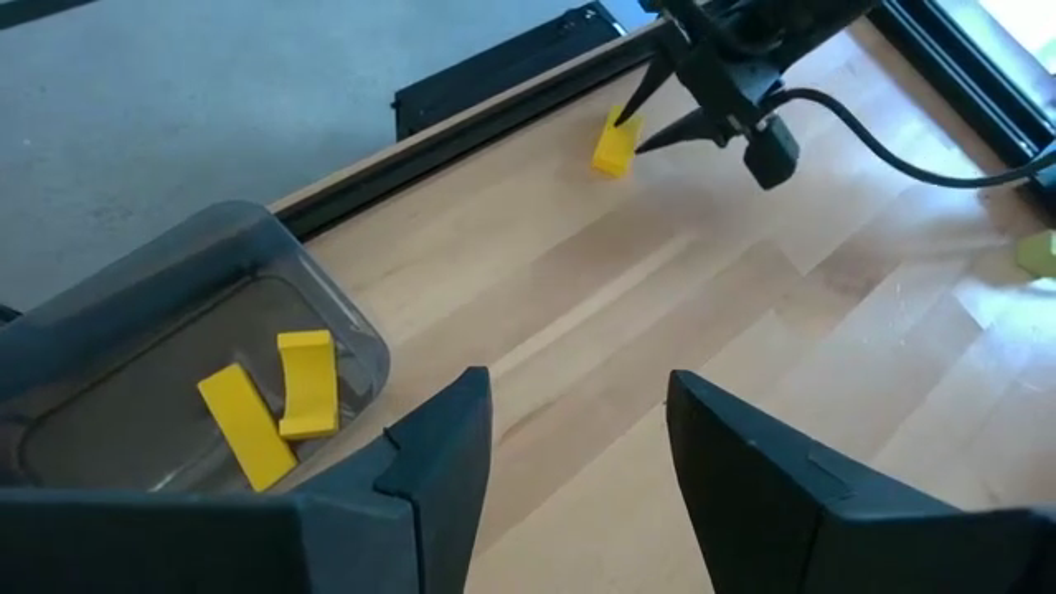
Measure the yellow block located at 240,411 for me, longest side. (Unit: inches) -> 2.9 inches
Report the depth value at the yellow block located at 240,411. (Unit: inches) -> 12.3 inches
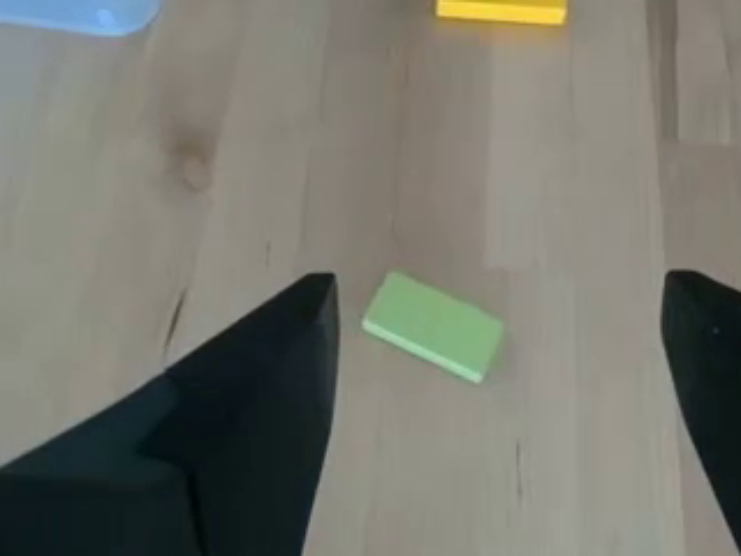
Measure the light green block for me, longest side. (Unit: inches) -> 2.4 inches
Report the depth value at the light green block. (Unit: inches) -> 13.8 inches
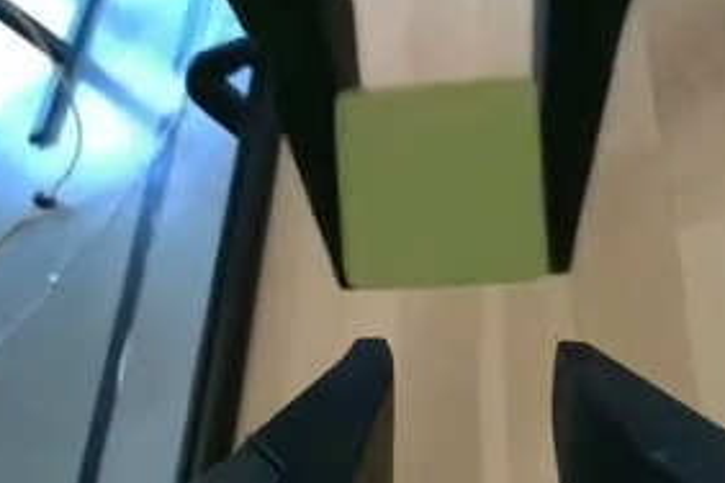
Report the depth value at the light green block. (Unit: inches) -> 5.1 inches
